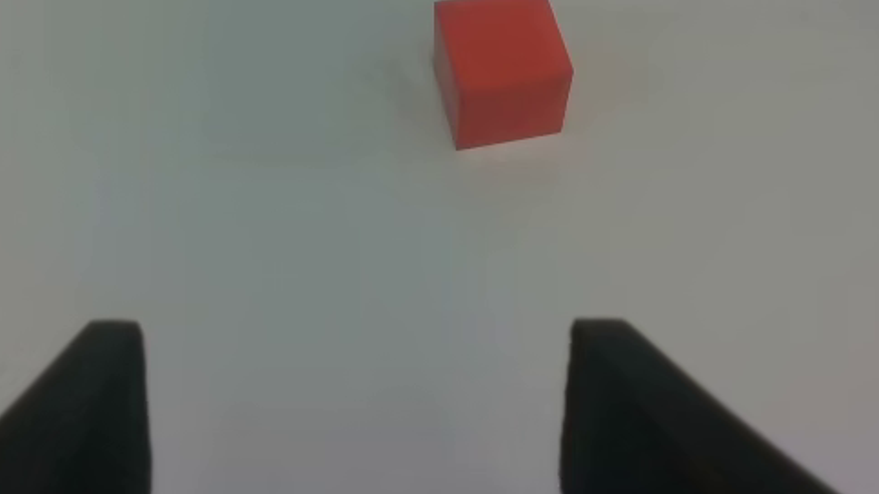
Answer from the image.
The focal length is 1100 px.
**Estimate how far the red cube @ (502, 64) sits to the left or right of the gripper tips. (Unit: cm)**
5.3cm to the right.

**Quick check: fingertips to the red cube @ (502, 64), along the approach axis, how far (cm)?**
23.4cm.

